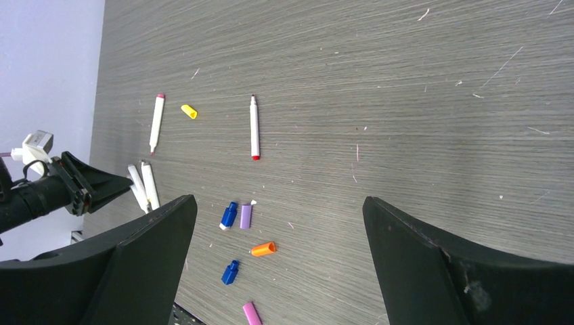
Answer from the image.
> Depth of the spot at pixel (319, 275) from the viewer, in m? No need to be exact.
0.31m
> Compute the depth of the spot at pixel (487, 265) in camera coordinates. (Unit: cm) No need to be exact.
6cm
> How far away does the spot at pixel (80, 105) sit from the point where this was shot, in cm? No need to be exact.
76cm
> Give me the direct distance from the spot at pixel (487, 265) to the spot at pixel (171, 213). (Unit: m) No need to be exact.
0.10m
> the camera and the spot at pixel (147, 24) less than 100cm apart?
Yes
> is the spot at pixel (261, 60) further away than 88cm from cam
No
